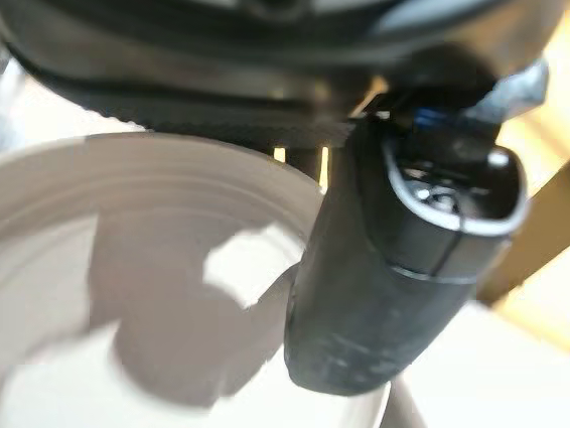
(1) Give the depth of the point at column 300, row 232 relative to the camera. Measure in inches. Leave out the unit.
Solution: 5.0
(2) Can you tell how far the point at column 287, row 24 is from the camera, in inches? Leave out the unit.
Solution: 1.8
(3) What's the range from the camera to the point at column 131, row 335, in inches? Leave out the unit.
Solution: 4.9
(4) what is distance of the point at column 244, row 91 to the camera
Measure in inches. Leave out the unit.
Solution: 2.2
(5) Estimate how far the point at column 220, row 271 lies from the point at column 376, row 388 in the physical scene. Measure in inches. Leave out the unit.
Solution: 3.2
(6) please estimate depth for the point at column 220, row 271
Measure in inches. Leave out the unit.
Solution: 5.2
(7) Say the depth of the point at column 376, row 388. Measure in inches. Leave out the unit.
Solution: 2.9
